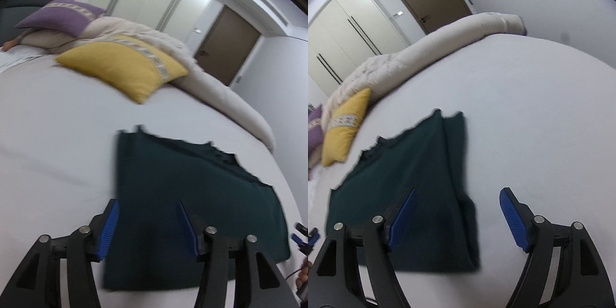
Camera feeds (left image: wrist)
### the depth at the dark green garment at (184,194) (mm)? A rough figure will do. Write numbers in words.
One hundred ninety-nine millimetres

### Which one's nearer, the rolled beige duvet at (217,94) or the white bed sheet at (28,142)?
The white bed sheet

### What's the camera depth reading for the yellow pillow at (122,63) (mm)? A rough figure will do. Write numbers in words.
Three hundred sixty-four millimetres

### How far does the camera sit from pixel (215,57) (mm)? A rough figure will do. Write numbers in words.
One thousand eight hundred seventy-two millimetres

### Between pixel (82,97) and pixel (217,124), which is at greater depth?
Pixel (217,124)

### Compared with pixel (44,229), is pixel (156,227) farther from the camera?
Yes

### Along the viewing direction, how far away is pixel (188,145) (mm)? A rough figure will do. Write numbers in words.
Two hundred ninety-five millimetres

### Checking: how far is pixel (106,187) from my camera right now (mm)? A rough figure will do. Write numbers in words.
One hundred sixty-five millimetres

